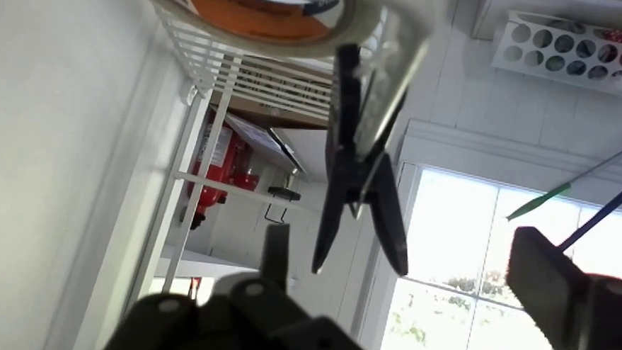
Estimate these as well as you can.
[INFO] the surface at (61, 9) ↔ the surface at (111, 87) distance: 0.054 metres
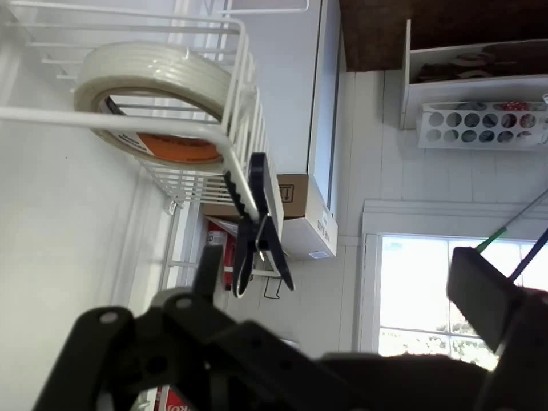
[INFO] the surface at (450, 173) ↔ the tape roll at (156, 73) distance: 1.562 metres
